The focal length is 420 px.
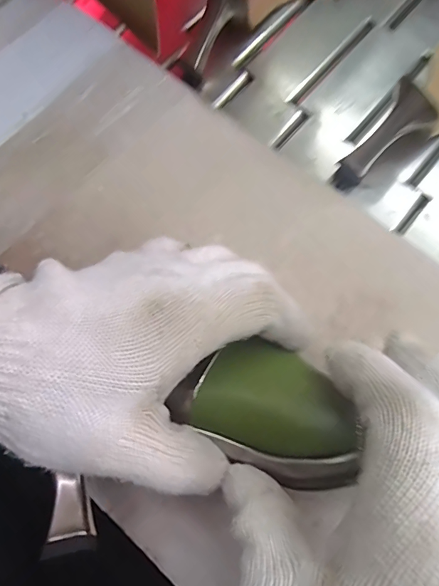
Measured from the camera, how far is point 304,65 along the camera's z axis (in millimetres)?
377

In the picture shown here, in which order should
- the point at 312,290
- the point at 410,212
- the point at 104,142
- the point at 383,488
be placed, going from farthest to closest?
the point at 410,212 → the point at 104,142 → the point at 312,290 → the point at 383,488

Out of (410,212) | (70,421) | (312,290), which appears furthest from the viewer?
(410,212)

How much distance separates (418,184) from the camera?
0.347 metres

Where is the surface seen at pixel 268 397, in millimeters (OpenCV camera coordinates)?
(25, 53, 212)

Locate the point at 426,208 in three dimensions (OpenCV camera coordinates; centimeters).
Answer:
(17.4, -7.1, 34.0)

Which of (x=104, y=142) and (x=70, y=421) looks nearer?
(x=70, y=421)

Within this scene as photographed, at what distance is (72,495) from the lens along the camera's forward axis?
20.3cm

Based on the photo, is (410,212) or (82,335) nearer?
(82,335)

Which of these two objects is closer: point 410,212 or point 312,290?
point 312,290

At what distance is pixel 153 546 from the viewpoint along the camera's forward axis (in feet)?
0.811

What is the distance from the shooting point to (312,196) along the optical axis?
11.40 inches

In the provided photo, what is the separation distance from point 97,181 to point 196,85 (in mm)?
152

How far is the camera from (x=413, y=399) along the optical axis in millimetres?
143

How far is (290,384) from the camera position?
0.697 feet

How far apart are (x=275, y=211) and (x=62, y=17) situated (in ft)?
0.774

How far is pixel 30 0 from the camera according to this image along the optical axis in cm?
33.4

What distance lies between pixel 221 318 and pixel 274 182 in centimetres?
15.3

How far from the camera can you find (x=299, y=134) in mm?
360

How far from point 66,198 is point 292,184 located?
0.521 ft

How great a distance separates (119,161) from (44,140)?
5.6 cm

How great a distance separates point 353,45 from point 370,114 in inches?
3.11

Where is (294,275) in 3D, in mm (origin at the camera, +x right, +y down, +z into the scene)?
(50, -12, 277)
